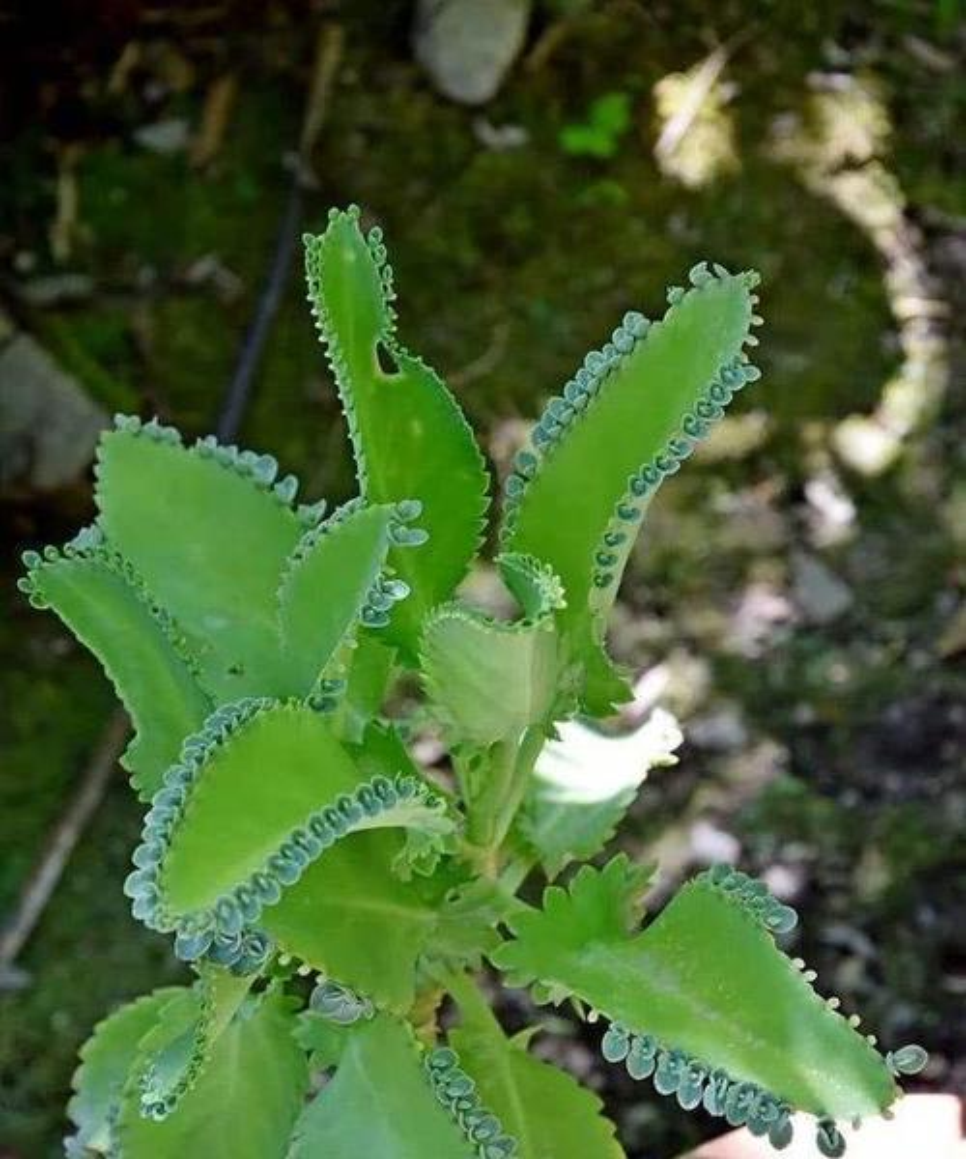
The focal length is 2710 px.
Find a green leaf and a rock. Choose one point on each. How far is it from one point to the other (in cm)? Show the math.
Green leaf: at (395, 418), depth ≈ 61.8 cm
Rock: at (818, 590), depth ≈ 116.5 cm
Offset across the image ≈ 16.9 cm
Depth offset = 116.5 - 61.8 = 54.7 cm
Total distance = √(offset across the image² + depth offset²) = √(16.9² + 54.7²) = 57.3 cm
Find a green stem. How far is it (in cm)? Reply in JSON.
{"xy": [516, 783], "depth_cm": 64.8}
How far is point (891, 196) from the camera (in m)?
1.264
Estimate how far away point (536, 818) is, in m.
0.695
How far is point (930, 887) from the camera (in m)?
1.063
